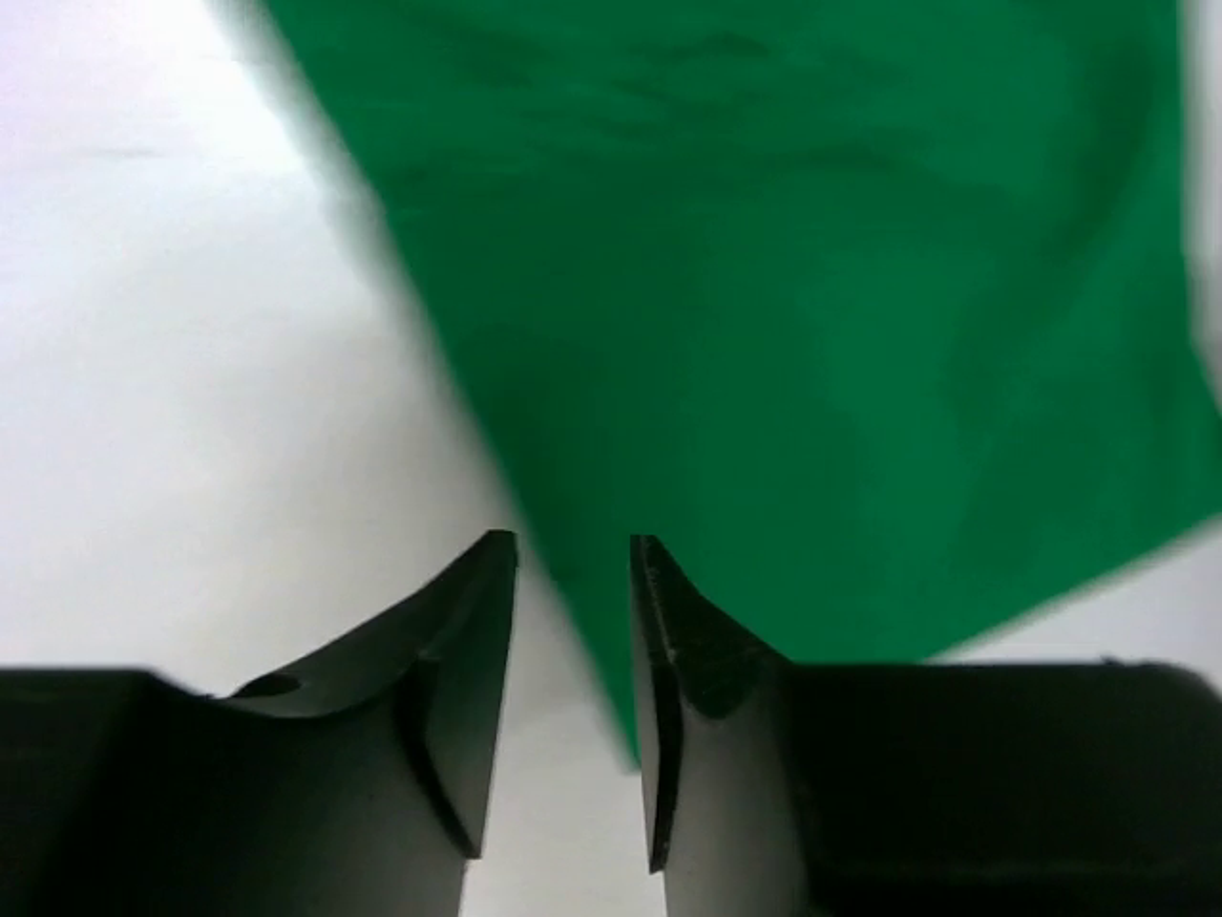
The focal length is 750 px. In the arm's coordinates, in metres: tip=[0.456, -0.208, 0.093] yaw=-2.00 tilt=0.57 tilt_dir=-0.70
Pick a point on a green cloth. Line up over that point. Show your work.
Green cloth: at (804, 287)
Going straight down, the gripper lands at: (536, 436)
Error right in the image ≈ 0.076 m
Error up in the image ≈ 0.043 m
Image right, in the arm's axes = (cos(yaw), sin(yaw)) = (cos(-2.00), sin(-2.00)) = (-0.416, -0.909)
Image up, in the arm's axes = (-sin(yaw), cos(yaw)) = (0.909, -0.416)
Move = error right × image right + error up × image up = 0.076 × (-0.416, -0.909) + 0.043 × (0.909, -0.416) = (0.007, -0.087) m
Goal = tip + move = (0.456, -0.208) + (0.007, -0.087) = (0.463, -0.295) m
Distance to move = √(0.007² + (-0.087)²) = 0.087 m
Lined up before moving (within 0.02 m)? 0.087 ≥ 0.02, so no
